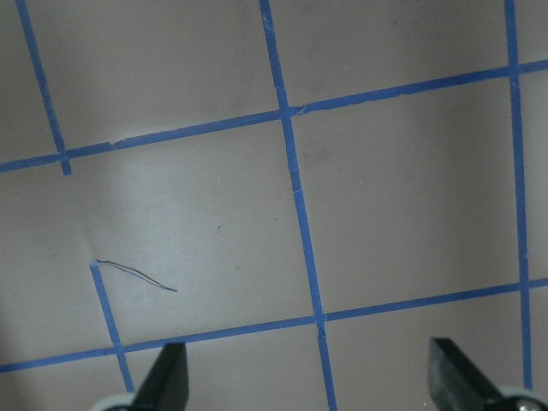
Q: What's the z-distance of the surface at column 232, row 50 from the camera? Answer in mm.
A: I'd estimate 408 mm.
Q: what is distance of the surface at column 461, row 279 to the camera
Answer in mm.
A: The camera is 458 mm from the surface at column 461, row 279.
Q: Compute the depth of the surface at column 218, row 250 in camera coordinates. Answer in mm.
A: Roughly 455 mm.
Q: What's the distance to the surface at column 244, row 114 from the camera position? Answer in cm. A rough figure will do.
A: Roughly 42 cm.
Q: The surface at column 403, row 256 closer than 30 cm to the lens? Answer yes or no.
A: No
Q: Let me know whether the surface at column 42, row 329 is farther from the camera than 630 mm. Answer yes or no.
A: No
